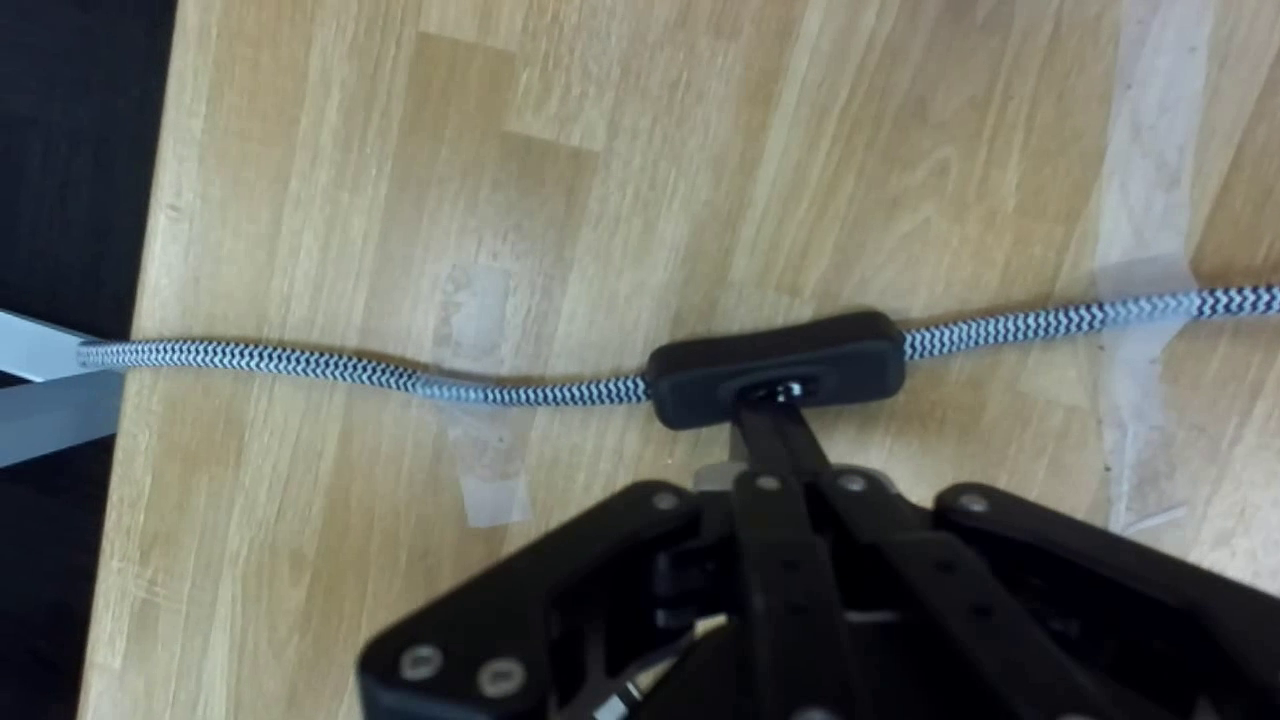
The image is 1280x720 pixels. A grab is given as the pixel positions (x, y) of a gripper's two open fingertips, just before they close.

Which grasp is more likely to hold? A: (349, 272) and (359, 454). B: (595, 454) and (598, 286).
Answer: A

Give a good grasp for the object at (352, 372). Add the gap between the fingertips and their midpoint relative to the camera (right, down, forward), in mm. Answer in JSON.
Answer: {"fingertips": [[378, 313], [378, 426]], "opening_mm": 30, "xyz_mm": [-68, 2, 190]}

